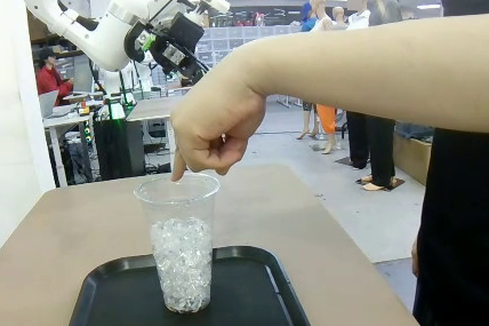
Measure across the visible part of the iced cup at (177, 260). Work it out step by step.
True size ≈ 14.4 cm
Endpoints: (177, 182), (177, 311)
Size in pixels = 311 - 182 = 129 px
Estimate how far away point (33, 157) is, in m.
1.847
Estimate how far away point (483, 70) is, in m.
0.223
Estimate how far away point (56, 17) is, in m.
0.716
